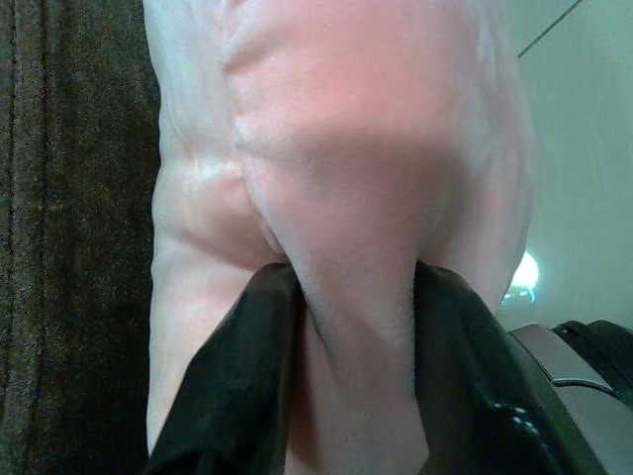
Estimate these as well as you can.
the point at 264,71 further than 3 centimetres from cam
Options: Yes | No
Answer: Yes
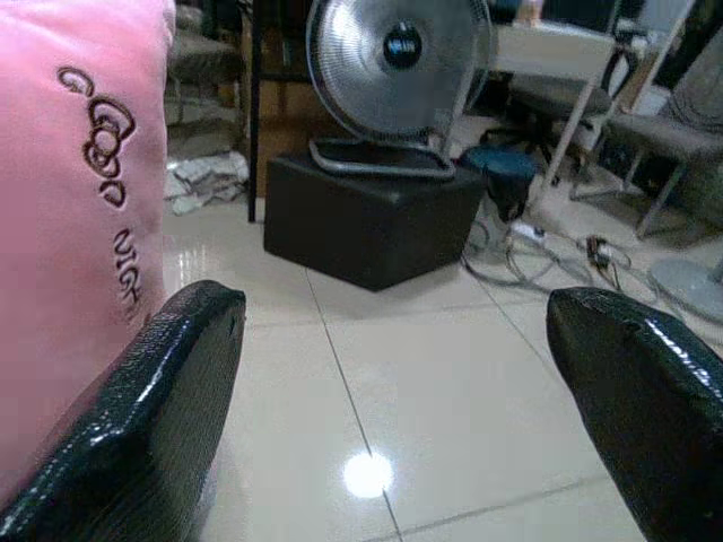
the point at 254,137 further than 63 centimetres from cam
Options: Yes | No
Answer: Yes
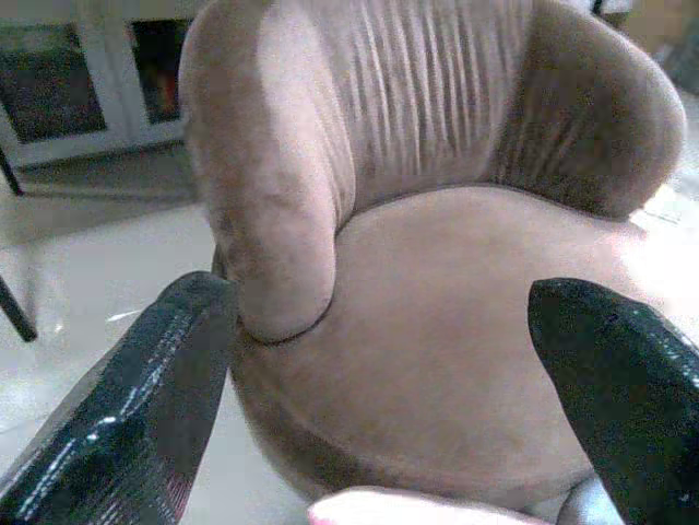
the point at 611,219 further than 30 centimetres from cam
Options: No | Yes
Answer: Yes
